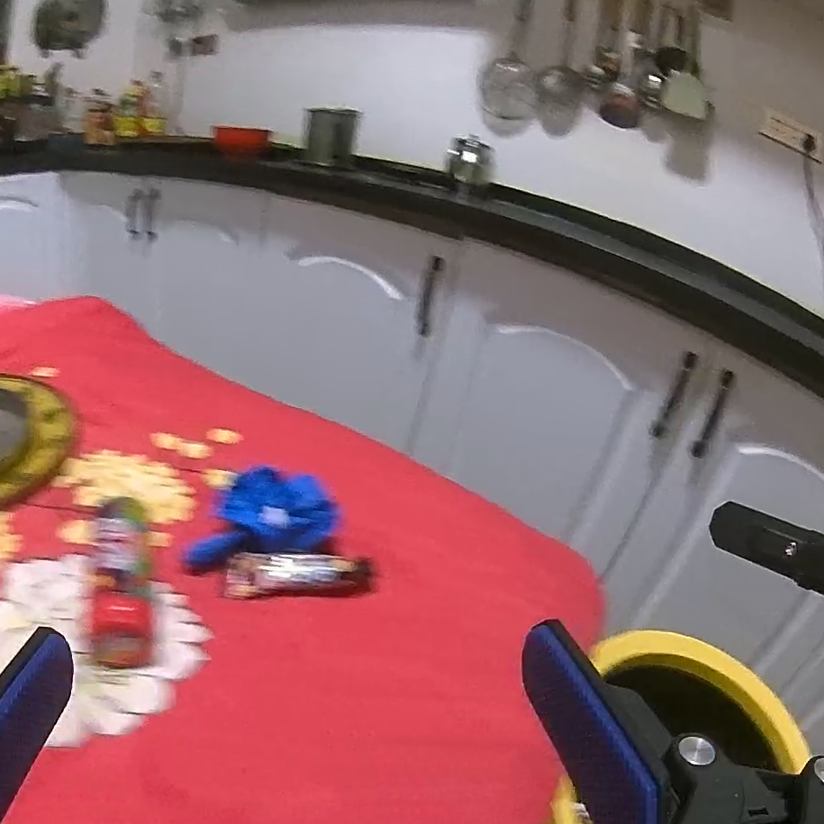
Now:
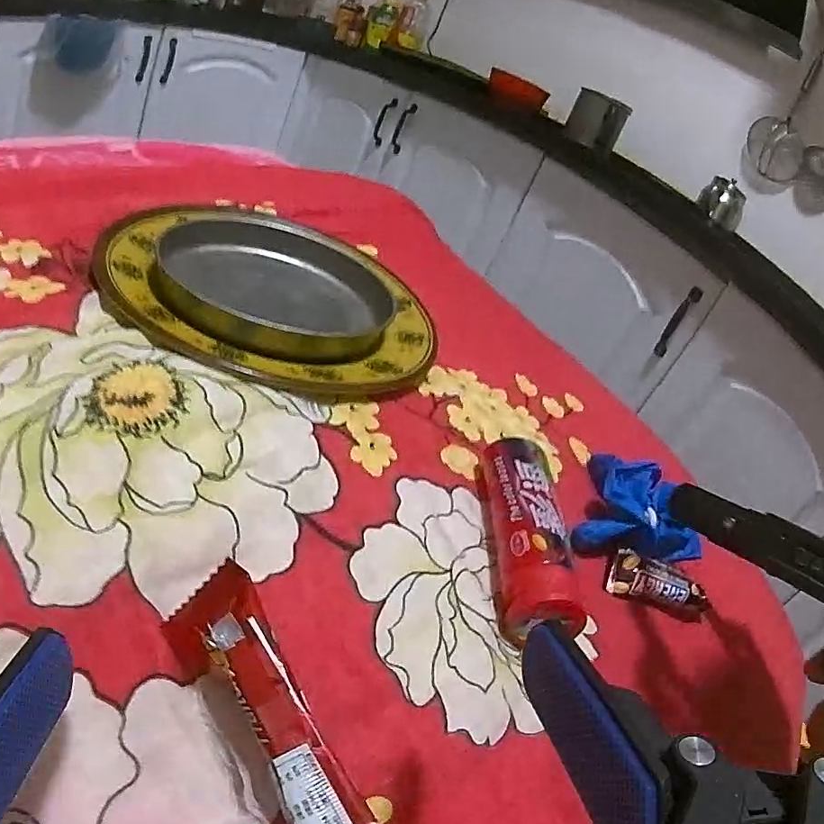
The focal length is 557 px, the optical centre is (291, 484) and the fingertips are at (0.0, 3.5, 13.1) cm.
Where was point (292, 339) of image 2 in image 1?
out of view
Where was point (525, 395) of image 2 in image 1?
[165, 450]
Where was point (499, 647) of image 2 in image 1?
[89, 672]
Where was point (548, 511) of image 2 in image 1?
[119, 553]
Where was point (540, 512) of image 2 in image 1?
[110, 556]
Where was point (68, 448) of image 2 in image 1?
out of view
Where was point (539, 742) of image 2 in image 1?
[126, 742]
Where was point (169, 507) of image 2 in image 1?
out of view
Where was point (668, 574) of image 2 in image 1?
[302, 561]
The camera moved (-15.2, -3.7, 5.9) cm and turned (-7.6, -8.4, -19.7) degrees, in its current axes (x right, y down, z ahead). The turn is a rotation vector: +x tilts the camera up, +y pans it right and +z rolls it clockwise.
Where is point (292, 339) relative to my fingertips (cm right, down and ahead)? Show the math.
Same point in image 1: out of view, so can't triangulate
Estimated depth: about 25.0 cm
Right of the camera: about 0.0 cm
Down from the camera: about -6.7 cm
From the fingertips = (right, down, depth) - fingertips = (0.0, -6.7, 25.0) - (0.0, 3.5, 13.1) = (0.0, -10.2, 11.9) cm
Is that point where the fingertips would close? no
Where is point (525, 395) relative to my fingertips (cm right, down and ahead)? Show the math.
Same point in image 1: (165, 450)
Lens distortion: too large to triangulate
Estimated depth: about 31.2 cm
Right of the camera: about 14.1 cm
Down from the camera: about -5.4 cm
From the fingertips = (right, down, depth) - fingertips = (14.1, -5.4, 31.2) - (0.0, 3.5, 13.1) = (14.1, -8.9, 18.1) cm
Is that point where the fingertips would close? no
